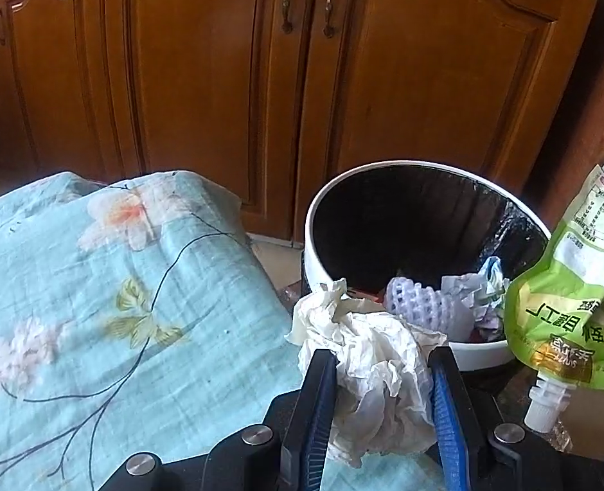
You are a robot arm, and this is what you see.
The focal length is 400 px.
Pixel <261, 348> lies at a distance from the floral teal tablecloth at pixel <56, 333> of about 6 inches.
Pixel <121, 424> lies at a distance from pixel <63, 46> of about 33 inches.
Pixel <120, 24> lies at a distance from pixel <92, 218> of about 21 inches.
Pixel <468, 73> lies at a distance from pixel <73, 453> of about 24 inches.
